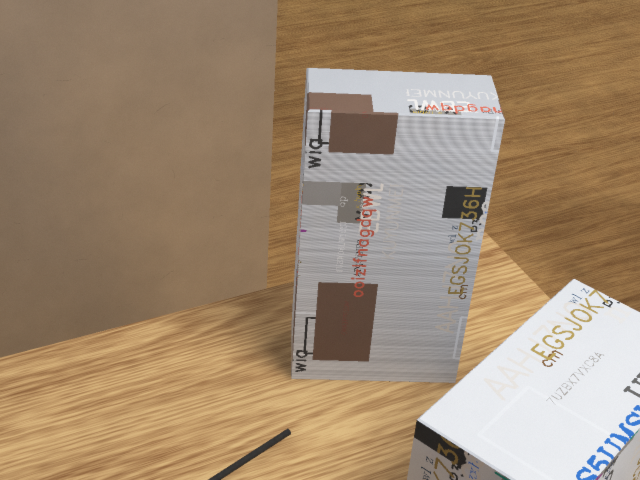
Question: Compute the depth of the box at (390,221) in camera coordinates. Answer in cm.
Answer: 51 centimeters

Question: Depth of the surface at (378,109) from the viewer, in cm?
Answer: 47 centimeters

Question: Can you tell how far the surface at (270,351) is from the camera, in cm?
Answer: 59 centimeters

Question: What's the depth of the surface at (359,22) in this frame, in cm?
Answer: 254 centimeters

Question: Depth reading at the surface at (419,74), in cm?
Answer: 50 centimeters

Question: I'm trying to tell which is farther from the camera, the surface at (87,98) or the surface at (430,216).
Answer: the surface at (87,98)

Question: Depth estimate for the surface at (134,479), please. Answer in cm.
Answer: 51 centimeters

